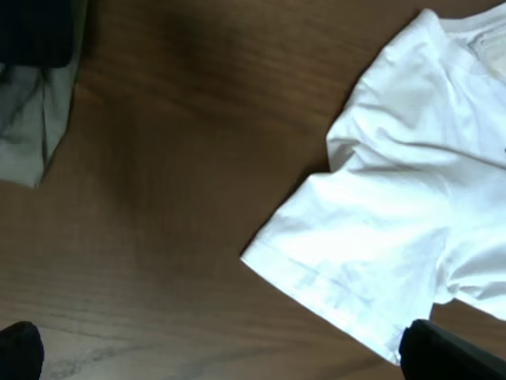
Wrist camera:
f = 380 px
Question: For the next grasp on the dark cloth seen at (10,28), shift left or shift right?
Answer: left

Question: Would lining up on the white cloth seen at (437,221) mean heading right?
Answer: yes

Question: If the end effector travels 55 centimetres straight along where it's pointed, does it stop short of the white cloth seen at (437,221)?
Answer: no

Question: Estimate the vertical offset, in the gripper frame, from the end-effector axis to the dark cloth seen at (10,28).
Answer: up 6.8 centimetres

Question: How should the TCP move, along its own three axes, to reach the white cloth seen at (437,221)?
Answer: right 19.9 centimetres; down 9.7 centimetres; forward 24.3 centimetres

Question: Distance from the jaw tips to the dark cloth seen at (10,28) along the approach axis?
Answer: ~15.8 centimetres

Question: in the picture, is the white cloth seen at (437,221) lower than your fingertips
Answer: no

